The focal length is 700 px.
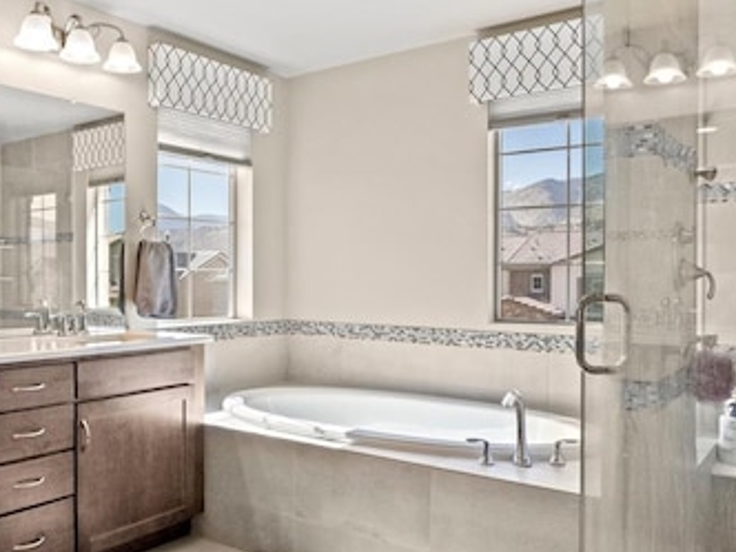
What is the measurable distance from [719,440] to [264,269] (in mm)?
2914

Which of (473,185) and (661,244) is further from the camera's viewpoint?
(473,185)

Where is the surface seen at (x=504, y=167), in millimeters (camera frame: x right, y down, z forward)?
(668, -550, 3613)

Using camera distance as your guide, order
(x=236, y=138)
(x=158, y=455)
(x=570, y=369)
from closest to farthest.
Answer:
(x=158, y=455) < (x=570, y=369) < (x=236, y=138)

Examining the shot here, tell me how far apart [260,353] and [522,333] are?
4.86 feet

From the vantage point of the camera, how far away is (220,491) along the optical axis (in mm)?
2985

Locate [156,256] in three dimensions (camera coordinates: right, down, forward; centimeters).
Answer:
(-103, -10, 328)

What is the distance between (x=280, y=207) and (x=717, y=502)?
307 centimetres

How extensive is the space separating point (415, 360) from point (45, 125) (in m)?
2.17

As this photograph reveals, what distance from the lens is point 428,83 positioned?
12.3ft

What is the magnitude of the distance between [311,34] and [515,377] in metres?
1.99

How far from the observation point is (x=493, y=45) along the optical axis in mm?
3444

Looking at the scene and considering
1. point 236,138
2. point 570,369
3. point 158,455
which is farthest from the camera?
point 236,138

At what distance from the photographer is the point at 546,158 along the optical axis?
11.5 ft

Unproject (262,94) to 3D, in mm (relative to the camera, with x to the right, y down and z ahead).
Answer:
(-614, -1047, 3956)

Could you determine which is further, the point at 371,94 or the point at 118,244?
the point at 371,94

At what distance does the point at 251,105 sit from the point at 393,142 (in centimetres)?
82

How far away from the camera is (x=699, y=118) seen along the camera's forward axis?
1710 millimetres

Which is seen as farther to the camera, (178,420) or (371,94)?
(371,94)

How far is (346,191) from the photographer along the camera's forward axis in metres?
4.05

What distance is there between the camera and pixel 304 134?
4.22 meters

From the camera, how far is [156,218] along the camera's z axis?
3409 mm

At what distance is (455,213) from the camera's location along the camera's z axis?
3695 millimetres
